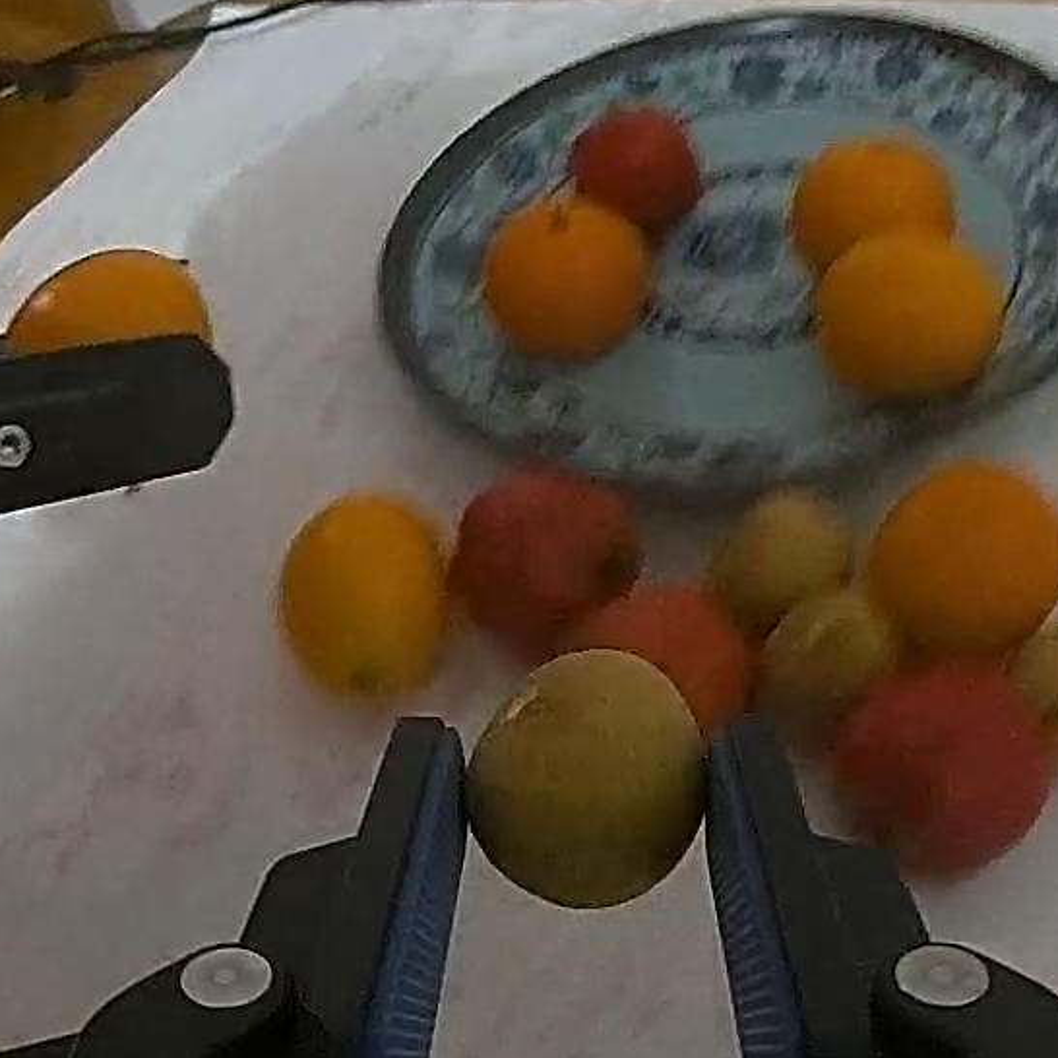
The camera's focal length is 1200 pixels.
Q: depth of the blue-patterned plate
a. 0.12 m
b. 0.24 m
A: b
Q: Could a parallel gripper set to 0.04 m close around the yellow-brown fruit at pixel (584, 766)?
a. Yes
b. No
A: a
